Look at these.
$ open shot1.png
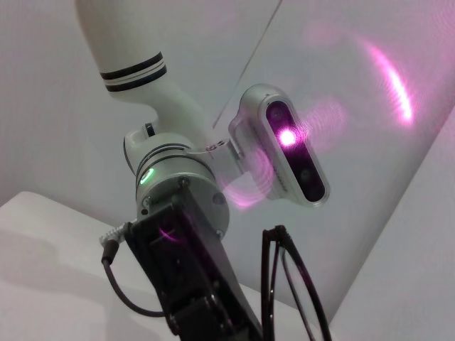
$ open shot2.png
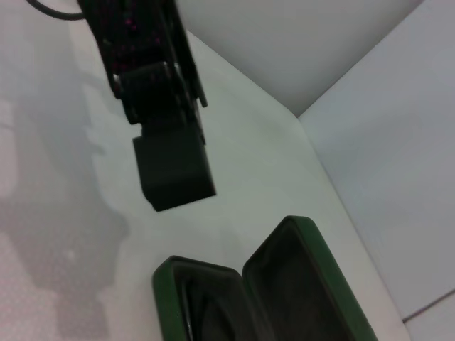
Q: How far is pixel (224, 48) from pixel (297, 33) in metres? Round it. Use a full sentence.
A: A string stretched from pixel (224, 48) to pixel (297, 33) would measure 0.11 m.
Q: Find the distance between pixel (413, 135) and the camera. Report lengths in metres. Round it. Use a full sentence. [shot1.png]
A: Pixel (413, 135) has a depth from the camera of 0.73 m.
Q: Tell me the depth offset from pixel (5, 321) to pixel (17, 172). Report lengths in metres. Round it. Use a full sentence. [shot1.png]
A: The extra depth of pixel (17, 172) over pixel (5, 321) is 0.28 m.
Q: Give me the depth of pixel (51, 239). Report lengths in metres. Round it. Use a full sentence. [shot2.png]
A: The camera's distance to pixel (51, 239) comes out to 0.24 m.
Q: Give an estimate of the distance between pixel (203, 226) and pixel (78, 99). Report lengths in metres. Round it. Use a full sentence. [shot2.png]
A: The actual distance between pixel (203, 226) and pixel (78, 99) is close to 0.14 m.
